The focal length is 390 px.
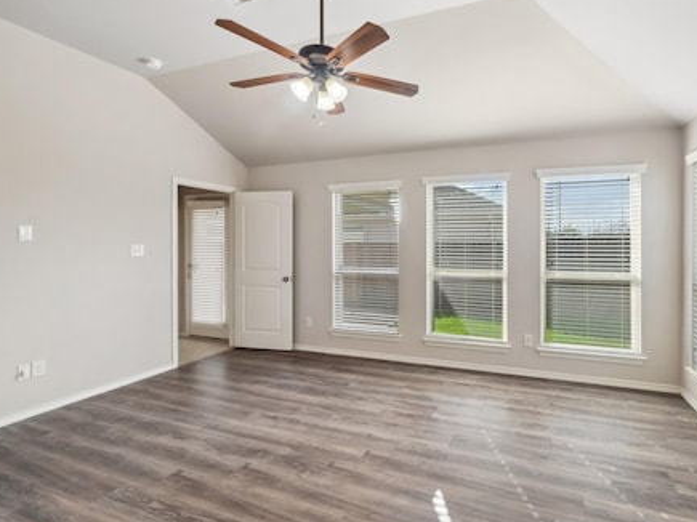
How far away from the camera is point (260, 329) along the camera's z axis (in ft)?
17.1

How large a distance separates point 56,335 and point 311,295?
2.36 meters

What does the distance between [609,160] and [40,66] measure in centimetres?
487

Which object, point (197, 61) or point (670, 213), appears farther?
point (197, 61)

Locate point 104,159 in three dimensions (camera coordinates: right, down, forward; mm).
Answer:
(-2157, -950, 3922)

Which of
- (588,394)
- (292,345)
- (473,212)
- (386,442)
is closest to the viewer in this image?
(386,442)

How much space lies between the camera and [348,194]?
4.76 metres

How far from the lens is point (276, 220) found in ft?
16.5

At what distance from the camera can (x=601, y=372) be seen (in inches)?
131

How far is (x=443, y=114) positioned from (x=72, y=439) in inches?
149

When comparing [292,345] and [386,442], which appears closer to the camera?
[386,442]

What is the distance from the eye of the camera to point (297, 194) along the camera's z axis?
505cm

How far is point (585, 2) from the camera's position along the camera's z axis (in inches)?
75.1

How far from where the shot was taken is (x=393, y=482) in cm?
223

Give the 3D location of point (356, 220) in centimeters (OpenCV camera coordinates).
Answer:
(15, -51, 473)

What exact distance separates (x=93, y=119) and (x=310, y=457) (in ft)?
11.3

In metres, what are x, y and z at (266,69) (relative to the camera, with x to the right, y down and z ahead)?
(-0.66, -1.64, 3.38)

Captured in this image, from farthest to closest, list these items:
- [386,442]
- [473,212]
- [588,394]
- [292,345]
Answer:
[292,345] → [473,212] → [588,394] → [386,442]

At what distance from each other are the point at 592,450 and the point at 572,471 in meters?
0.31

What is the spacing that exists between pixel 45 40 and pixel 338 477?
397cm

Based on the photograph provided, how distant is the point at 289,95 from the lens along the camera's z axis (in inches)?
147

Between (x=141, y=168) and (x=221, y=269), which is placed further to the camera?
(x=221, y=269)

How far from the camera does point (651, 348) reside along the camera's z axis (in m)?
3.12
